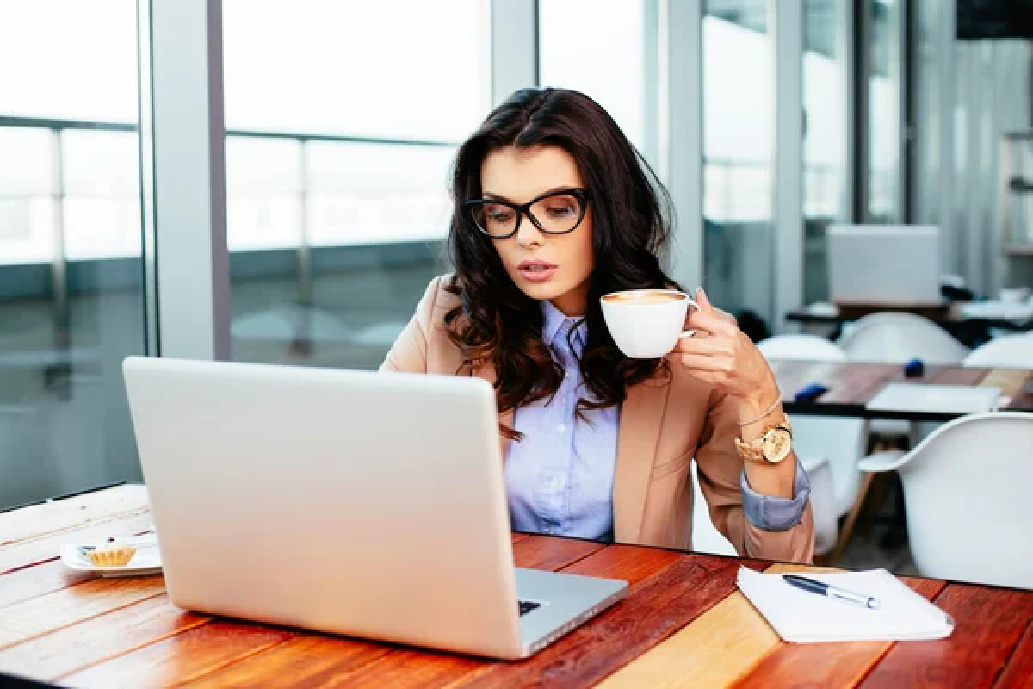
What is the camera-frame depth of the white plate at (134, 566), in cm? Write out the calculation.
Opposite edges: (62, 563), (159, 550)
True span across the view ≈ 12.8 cm
Apparent span = √((159 − 62)² + (563 − 550)²) = 98 px
Focal length ≈ 1340 px
Distance = focal length × true span ÷ apparent span = 1340 × 12.8 ÷ 98 = 175.0 cm
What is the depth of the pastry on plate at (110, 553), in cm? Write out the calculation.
Opposite edges: (85, 553), (135, 552)
True span across the view ≈ 6.5 cm
Apparent span = √((135 − 85)² + (553 − 552)²) = 50 px
Distance = focal length × true span ÷ apparent span = 1340 × 6.5 ÷ 50 = 174.2 cm
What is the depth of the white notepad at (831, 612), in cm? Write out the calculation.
Opposite edges: (751, 604), (941, 608)
True span across the view ≈ 21.5 cm
Apparent span = √((941 − 751)² + (608 − 604)²) = 190 px
Distance = focal length × true span ÷ apparent span = 1340 × 21.5 ÷ 190 = 151.6 cm
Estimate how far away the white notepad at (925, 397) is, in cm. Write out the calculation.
Opposite edges: (875, 396), (1000, 401)
True span across the view ≈ 33.1 cm
Apparent span = √((1000 − 875)² + (401 − 396)²) = 125 px
Distance = focal length × true span ÷ apparent span = 1340 × 33.1 ÷ 125 = 354.8 cm
